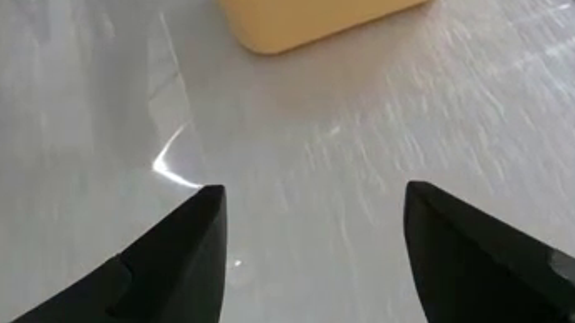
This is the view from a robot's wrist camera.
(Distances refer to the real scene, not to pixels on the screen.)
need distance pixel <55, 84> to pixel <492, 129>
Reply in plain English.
I get 0.347 metres.

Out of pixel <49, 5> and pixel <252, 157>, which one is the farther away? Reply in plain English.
Pixel <49, 5> is further away.

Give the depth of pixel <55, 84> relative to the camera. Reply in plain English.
I'd say 0.452 metres.

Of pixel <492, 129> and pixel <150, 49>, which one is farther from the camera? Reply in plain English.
pixel <150, 49>

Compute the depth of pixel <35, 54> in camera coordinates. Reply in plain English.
0.478 metres from the camera.

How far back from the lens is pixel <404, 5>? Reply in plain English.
Pixel <404, 5> sits about 0.425 metres away.

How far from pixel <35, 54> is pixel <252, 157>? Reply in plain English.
0.242 metres or so.

